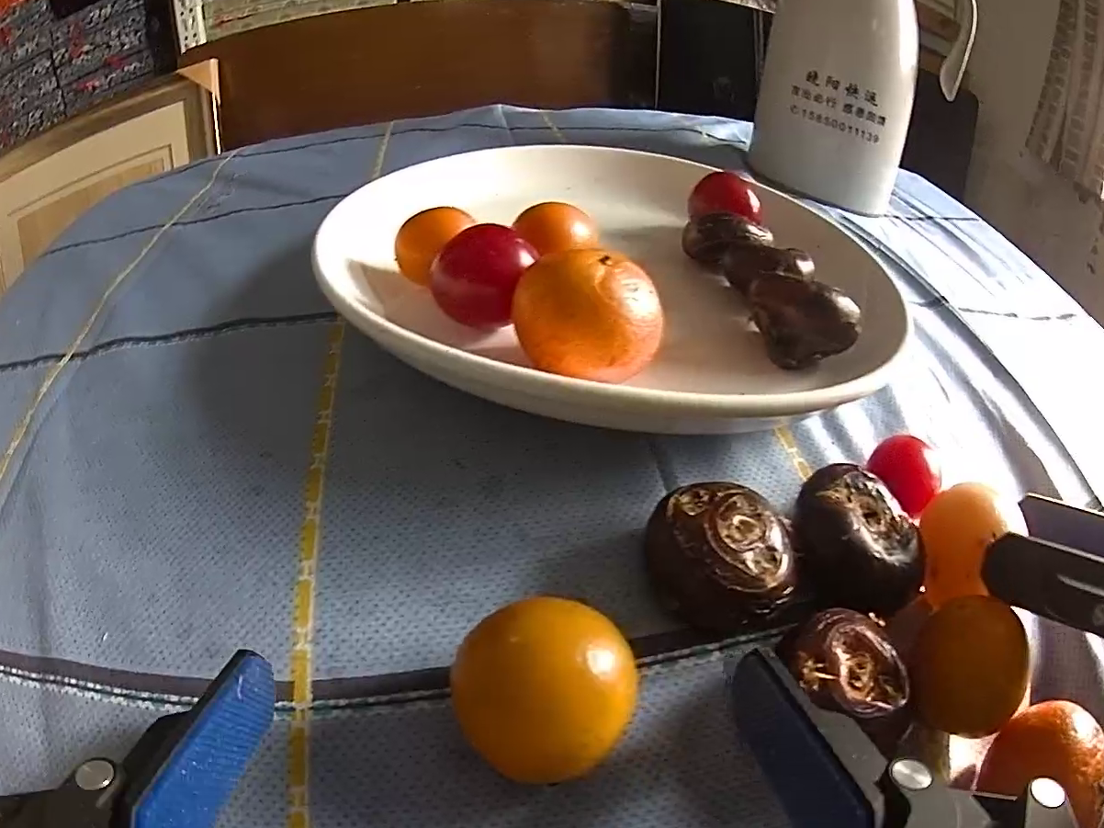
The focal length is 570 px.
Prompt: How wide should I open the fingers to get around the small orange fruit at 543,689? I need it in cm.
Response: 3.6 centimetres

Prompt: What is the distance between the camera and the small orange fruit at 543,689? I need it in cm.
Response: 9.4 centimetres

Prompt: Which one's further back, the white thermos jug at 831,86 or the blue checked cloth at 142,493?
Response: The white thermos jug

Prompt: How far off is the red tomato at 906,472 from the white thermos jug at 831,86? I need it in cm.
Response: 36.9 centimetres

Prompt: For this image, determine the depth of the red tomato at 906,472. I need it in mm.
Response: 143 millimetres

